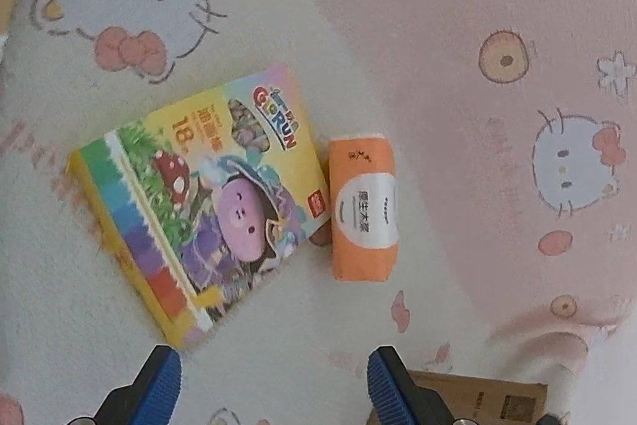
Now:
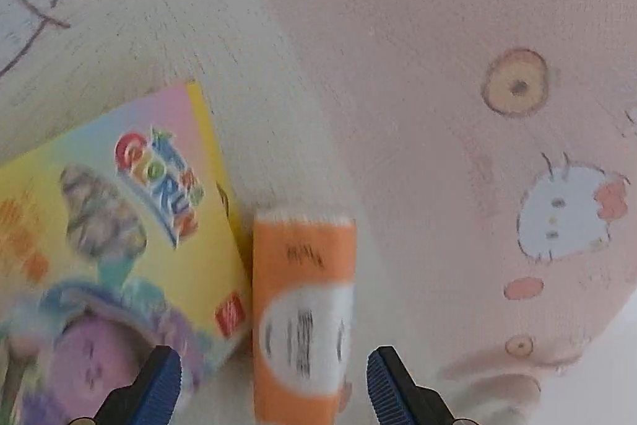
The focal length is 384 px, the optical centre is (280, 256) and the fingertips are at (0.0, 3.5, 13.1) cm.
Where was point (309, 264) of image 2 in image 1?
[361, 160]
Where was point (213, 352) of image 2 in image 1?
[307, 224]
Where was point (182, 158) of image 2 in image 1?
[286, 104]
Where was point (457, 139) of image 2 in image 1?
[469, 105]
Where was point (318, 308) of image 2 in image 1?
[370, 188]
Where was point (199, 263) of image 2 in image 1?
[297, 164]
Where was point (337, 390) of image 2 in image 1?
[388, 246]
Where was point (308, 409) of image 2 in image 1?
[370, 260]
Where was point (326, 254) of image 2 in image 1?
[371, 154]
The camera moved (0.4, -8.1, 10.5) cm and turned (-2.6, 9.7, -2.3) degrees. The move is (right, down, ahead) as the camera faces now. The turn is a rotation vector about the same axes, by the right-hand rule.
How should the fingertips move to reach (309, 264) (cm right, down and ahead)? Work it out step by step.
Same point in image 1: (361, 160)
Lens distortion: small
Without the rotation = (361, 160) rotated by (2.6, -9.7, 2.3) degrees = (299, 146)
Shift in y = 146 - 264 = -118 px
Pixels from centre = 146 - 256 = -110 px
Depth = (focal length * move down - pixels from centre * move ahead) / shift = (384 * (-8.1) - (-110) * 10.5) / (-118) = (-3110.4 - (-1155)) / (-118) = -1955.4 / (-118) = 16.6 cm
Right of the camera = (x - centre x) * depth / focal length = (309 - 280) * 16.6 / 384 = 1.3 cm
Down from the camera = (y - centre y) * depth / focal length = (264 - 256) * 16.6 / 384 = 0.3 cm
Offset = (right, down, depth) - fingertips = (1.3, 0.3, 16.6) - (0.0, 3.5, 13.1) = (1.3, -3.2, 3.5) cm
Is that point where the fingertips would close? no
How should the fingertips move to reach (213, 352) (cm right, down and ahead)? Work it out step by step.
Same point in image 1: (307, 224)
Lens distortion: small
Without the rotation = (307, 224) rotated by (2.6, -9.7, 2.3) degrees = (243, 206)
Shift in y = 206 - 352 = -146 px
Pixels from centre = 206 - 256 = -50 px
Depth = (focal length * move down - pixels from centre * move ahead) / shift = (384 * (-8.1) - (-50) * 10.5) / (-146) = (-3110.4 - (-525)) / (-146) = -2585.4 / (-146) = 17.7 cm
Right of the camera: about -3.2 cm
Down from the camera: about 4.6 cm
Offset = (right, down, depth) - fingertips = (-3.2, 4.6, 17.7) - (0.0, 3.5, 13.1) = (-3.2, 1.1, 4.6) cm
Is that point where the fingertips would close? no
